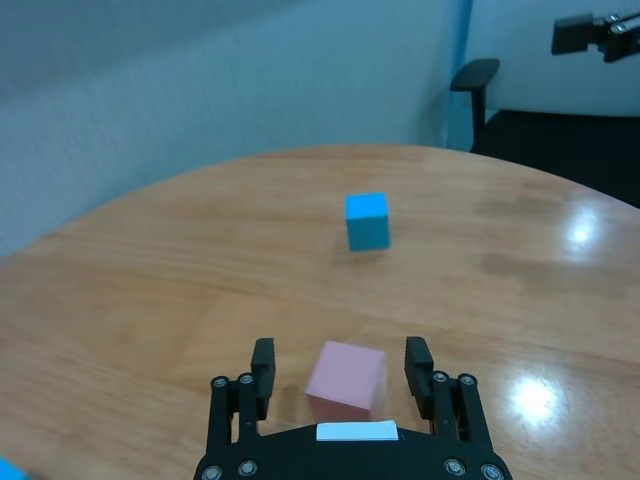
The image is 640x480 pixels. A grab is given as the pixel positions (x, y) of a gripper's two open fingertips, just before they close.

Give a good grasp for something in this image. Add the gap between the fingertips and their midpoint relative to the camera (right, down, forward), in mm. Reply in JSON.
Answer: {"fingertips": [[334, 233], [403, 227]], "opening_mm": 52, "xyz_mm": [40, -10, 297]}

